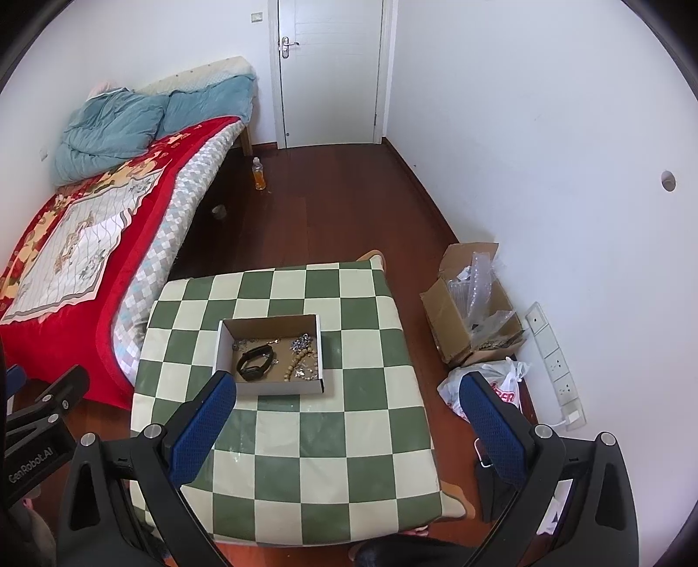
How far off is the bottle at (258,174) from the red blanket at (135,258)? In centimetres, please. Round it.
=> 118 cm
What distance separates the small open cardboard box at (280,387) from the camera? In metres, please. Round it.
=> 0.40 m
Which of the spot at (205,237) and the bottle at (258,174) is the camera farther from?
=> the bottle at (258,174)
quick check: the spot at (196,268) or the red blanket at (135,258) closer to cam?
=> the red blanket at (135,258)
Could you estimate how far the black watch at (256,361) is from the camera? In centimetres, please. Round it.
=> 47 cm
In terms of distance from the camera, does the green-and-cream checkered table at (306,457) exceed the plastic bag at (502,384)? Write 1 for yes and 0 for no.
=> 0
